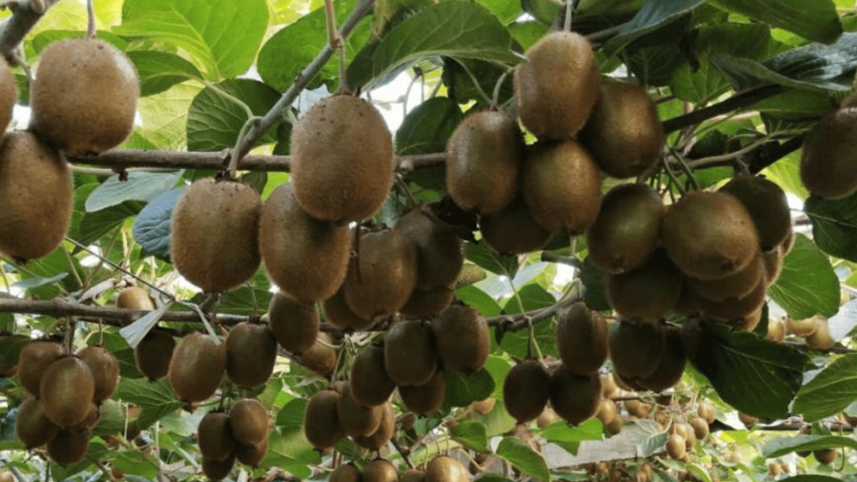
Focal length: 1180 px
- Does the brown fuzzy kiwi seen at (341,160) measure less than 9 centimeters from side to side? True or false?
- True.
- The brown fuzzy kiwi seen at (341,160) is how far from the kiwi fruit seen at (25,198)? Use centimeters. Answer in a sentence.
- The distance of the kiwi fruit seen at (25,198) from the brown fuzzy kiwi seen at (341,160) is about 17.1 centimeters.
